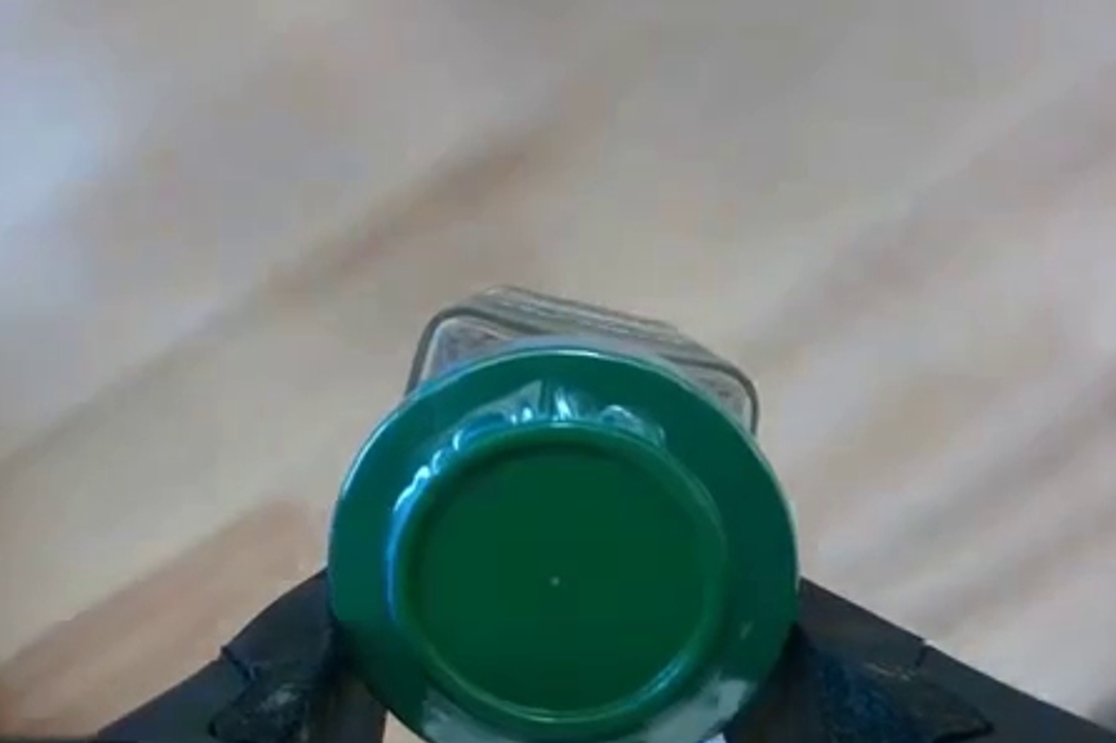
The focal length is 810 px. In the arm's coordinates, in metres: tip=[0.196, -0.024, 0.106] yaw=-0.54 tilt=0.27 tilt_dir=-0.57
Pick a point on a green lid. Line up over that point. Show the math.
Green lid: pixel (559, 561)
Going straight down, the gripper lands at: (537, 578)
Gap right in the picture ≈ -0.009 m, ignoring height (the point only appears right of the landing spot because of the viewpoint)
Gap up in the picture ≈ 0.018 m
Picture right, in the arm's axes = (cos(yaw), sin(yaw)) = (cos(-0.54), sin(-0.54)) = (0.858, -0.514)
Picture up, in the arm's axes = (-sin(yaw), cos(yaw)) = (0.514, 0.858)
Move = gap right · picture right + gap up · picture up = -0.009 · (0.858, -0.514) + 0.018 · (0.514, 0.858) = (0.002, 0.020) m
New position = tip + move = (0.196, -0.024) + (0.002, 0.020) = (0.198, -0.004) m
Length of the move = √(0.002² + 0.020²) = 0.02010 m
Lined up before moving (within 0.02 m)? 0.02010 ≥ 0.02, so no
